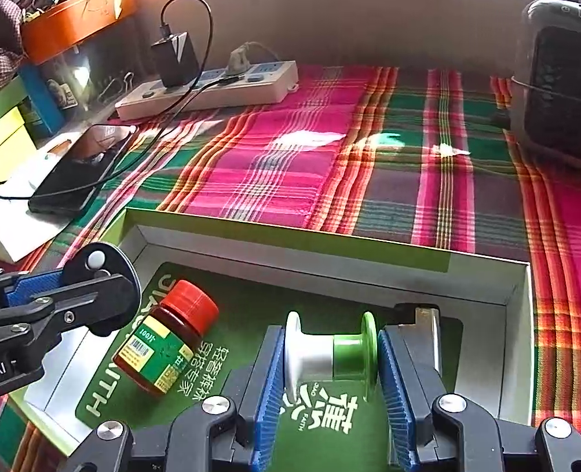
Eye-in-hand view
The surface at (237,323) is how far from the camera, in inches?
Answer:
Roughly 7.3 in.
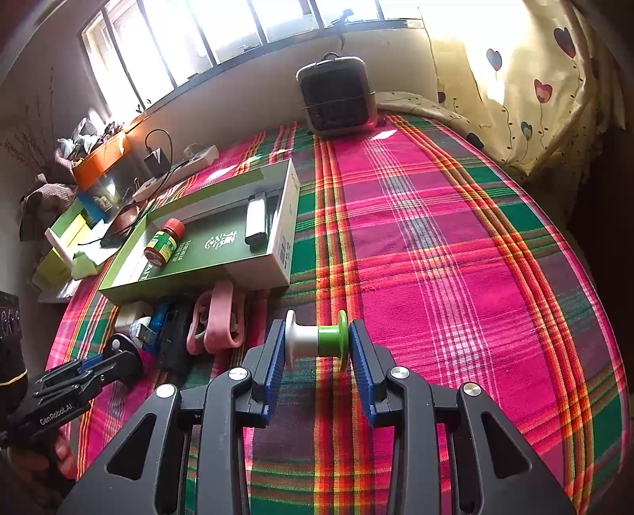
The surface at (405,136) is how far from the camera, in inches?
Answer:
Roughly 12.3 in.
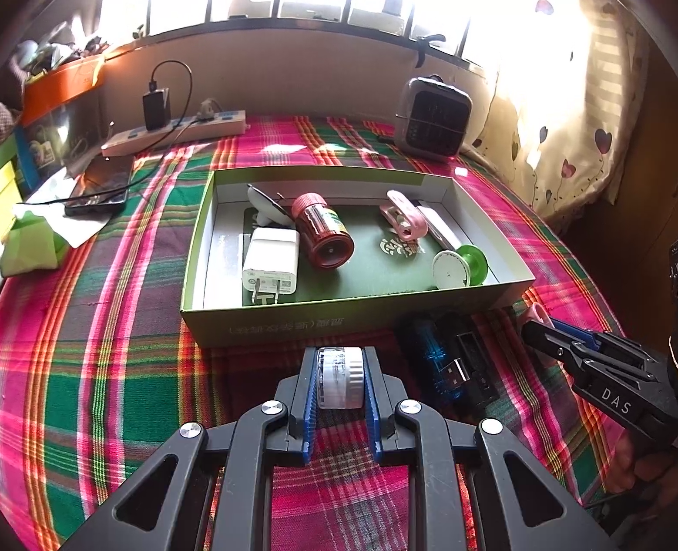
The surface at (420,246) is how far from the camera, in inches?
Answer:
Roughly 8.8 in.
